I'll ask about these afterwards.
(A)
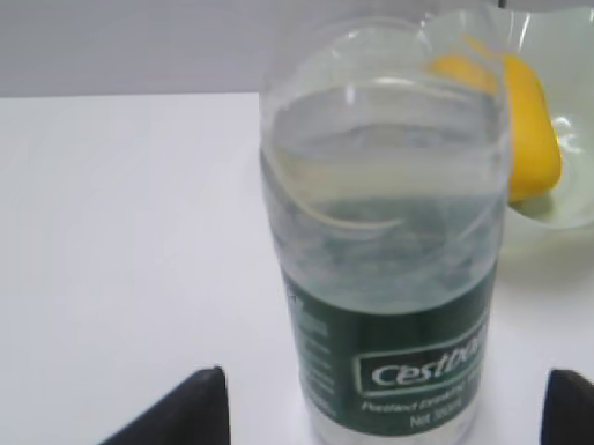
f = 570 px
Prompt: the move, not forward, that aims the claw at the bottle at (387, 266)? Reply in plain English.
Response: 0.1 cm right and 2.6 cm up in the end effector's frame.

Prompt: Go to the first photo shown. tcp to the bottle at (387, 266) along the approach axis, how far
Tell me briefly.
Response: That'd be 1.6 cm.

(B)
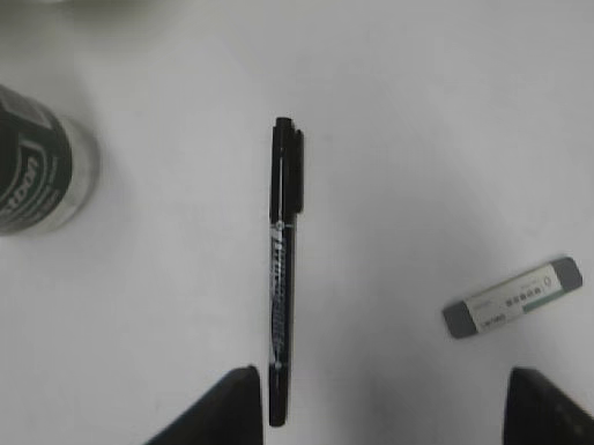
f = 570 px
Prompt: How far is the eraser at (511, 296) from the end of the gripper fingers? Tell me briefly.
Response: About 15.8 cm from the eraser at (511, 296).

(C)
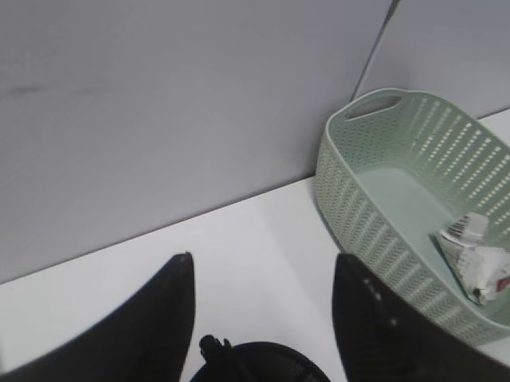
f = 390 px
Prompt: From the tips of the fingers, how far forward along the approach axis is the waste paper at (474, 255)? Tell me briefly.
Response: Estimated 18.8 cm.

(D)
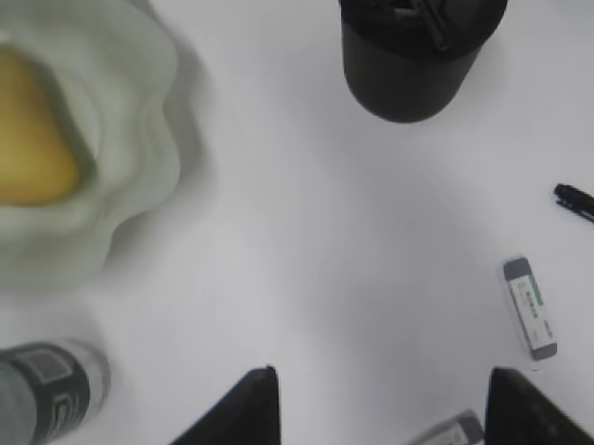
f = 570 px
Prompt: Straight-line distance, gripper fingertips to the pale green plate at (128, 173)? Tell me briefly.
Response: It measures 25.8 cm.

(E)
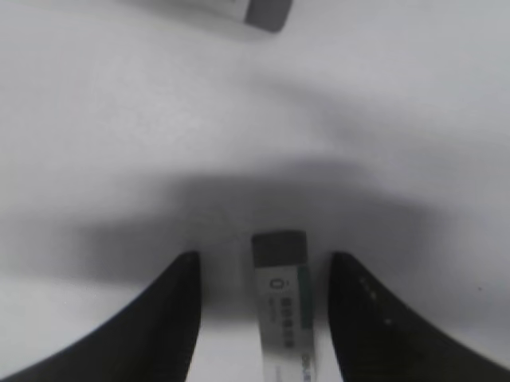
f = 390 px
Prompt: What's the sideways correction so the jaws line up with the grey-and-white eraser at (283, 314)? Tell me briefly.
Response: Looks like 0.6 cm right.

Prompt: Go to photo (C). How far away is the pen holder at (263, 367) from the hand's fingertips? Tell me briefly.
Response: I'd put it at 10.8 cm.

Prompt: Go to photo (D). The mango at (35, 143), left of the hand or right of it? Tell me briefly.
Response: Hmm, left.

